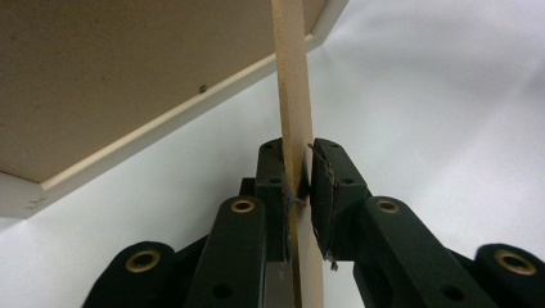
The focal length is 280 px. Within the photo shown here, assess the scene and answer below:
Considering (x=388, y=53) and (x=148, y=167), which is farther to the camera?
(x=388, y=53)

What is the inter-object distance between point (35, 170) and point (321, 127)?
17.1 centimetres

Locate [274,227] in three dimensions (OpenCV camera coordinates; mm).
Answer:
(1, 21, 78)

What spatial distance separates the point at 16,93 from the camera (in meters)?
0.104

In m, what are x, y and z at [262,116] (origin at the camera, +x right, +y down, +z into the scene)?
(-0.007, -0.028, 0.206)

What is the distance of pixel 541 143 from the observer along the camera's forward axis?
197mm

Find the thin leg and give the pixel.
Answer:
(292,90)

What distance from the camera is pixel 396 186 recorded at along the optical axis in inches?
7.02

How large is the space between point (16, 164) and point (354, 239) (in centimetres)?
15.5

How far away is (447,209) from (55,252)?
23.2 cm

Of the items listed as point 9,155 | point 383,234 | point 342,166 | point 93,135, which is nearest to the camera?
point 383,234

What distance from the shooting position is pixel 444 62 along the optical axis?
240 millimetres

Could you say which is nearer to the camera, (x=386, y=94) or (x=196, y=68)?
(x=196, y=68)

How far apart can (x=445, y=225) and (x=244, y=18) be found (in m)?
0.169

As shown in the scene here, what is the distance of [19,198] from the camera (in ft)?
0.488

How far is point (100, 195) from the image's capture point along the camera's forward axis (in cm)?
17.4

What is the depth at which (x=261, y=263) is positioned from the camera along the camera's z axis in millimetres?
55

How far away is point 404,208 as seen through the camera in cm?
7.0
